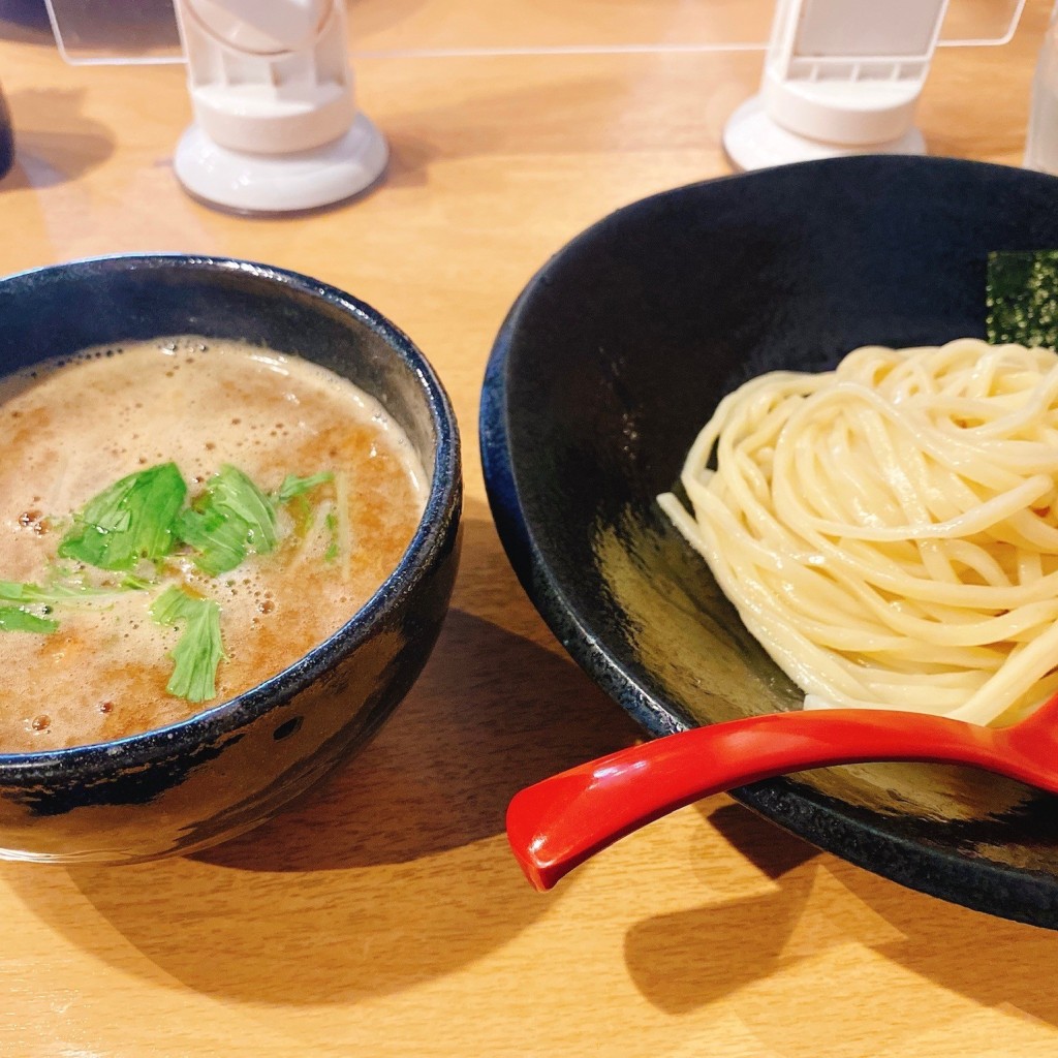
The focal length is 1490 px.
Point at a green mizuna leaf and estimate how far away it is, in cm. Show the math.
Pixel: (128, 521)
Endpoints: (62, 558), (183, 480)
Apparent span = √((183 - 62)² + (558 - 480)²) = 144 px
Actual span ≈ 3.5 cm
Depth = focal length × actual span / apparent span = 1490 × 3.5 / 144 = 36.2 cm
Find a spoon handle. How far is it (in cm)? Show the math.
Pixel: (714, 768)
Endpoints: (507, 828), (989, 730)
Apparent span = √((989 - 507)² + (828 - 730)²) = 492 px
Actual span ≈ 10.6 cm
Depth = focal length × actual span / apparent span = 1490 × 10.6 / 492 = 32.1 cm
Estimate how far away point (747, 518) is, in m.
0.47
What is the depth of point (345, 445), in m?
0.39
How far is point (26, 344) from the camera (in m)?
0.39
